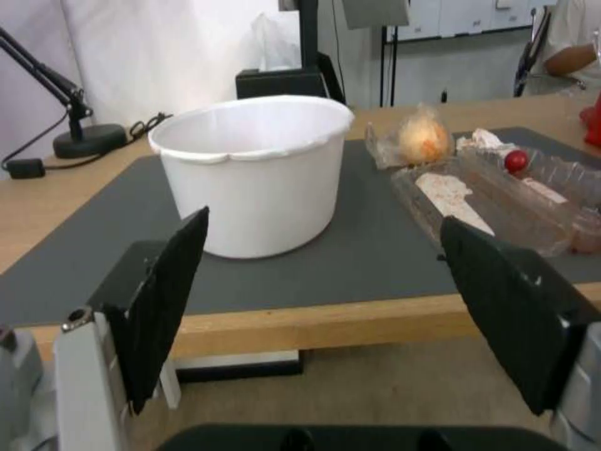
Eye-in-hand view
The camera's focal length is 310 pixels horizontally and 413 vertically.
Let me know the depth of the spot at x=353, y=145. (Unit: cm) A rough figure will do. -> I'd estimate 58 cm.
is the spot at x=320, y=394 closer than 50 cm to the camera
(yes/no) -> no
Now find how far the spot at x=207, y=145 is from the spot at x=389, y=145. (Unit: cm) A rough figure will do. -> Around 28 cm, point to point.
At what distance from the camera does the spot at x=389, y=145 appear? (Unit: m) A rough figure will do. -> About 0.48 m from the camera.
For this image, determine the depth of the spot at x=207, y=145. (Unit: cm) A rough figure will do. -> I'd estimate 42 cm.
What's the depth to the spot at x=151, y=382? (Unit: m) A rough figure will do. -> About 0.09 m from the camera.
